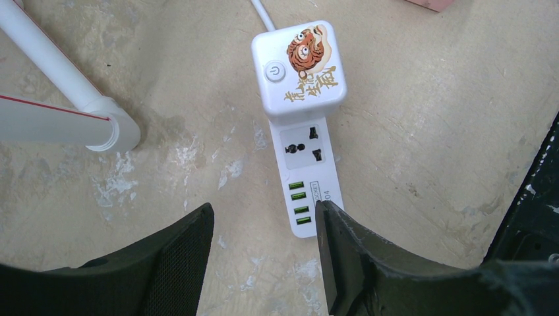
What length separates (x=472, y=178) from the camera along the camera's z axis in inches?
10.79

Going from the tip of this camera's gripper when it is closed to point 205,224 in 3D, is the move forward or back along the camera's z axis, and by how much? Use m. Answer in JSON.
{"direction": "back", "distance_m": 0.021}

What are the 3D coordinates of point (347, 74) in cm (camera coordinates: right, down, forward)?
(6.1, -8.3, 27.3)

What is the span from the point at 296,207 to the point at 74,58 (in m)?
0.26

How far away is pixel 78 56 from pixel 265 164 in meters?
0.21

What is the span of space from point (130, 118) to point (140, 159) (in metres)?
0.04

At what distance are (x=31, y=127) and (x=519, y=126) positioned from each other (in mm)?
389

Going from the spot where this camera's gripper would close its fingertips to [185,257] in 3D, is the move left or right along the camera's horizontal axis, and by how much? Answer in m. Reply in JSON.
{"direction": "left", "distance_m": 0.027}

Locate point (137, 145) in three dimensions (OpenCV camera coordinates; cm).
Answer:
(-14.4, -1.5, 27.6)

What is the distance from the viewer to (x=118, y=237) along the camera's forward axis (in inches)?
10.96

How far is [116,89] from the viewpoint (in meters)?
0.28

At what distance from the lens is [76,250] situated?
279 mm

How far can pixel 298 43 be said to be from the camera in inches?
7.16

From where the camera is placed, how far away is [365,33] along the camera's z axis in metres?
0.27

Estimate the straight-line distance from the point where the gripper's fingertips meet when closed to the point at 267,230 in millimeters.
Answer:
136

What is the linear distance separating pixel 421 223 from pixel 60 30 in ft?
1.31

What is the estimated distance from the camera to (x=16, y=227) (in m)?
0.28

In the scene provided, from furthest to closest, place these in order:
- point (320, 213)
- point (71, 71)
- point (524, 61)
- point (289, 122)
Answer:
point (524, 61) > point (71, 71) > point (289, 122) > point (320, 213)

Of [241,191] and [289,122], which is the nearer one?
[289,122]

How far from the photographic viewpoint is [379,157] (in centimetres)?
27.4

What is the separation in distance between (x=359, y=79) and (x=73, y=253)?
0.33 m

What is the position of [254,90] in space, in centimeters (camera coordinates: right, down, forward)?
(-2.8, -6.8, 27.4)

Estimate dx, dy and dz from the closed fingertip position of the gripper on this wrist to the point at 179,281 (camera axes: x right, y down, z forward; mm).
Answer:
(-26, 16, -55)

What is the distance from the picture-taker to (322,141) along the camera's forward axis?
9.61 inches

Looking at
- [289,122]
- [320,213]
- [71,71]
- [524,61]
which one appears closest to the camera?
[320,213]

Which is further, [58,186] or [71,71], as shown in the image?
[58,186]

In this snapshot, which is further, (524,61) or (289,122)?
(524,61)
